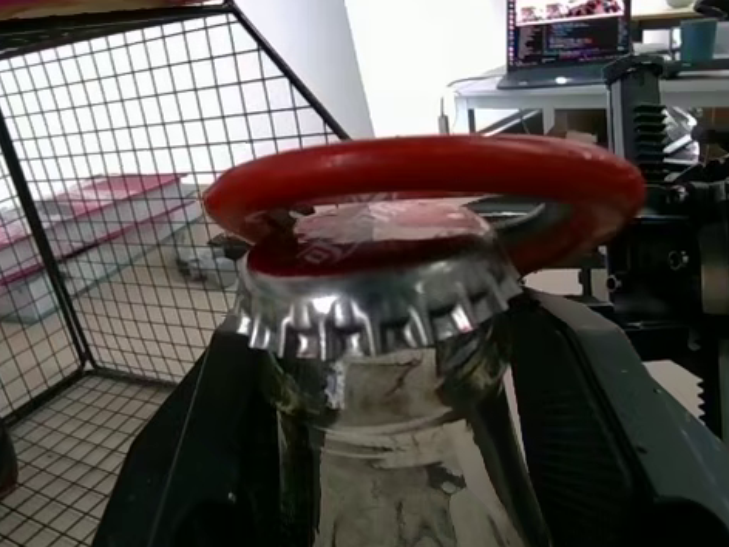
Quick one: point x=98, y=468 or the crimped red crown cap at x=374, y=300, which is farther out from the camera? point x=98, y=468
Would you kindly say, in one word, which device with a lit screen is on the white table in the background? Laptop
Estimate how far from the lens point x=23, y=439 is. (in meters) about 0.335 m
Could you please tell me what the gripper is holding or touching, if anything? The gripper is holding the neck of a clear glass bottle.
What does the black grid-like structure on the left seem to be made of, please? Metal wire
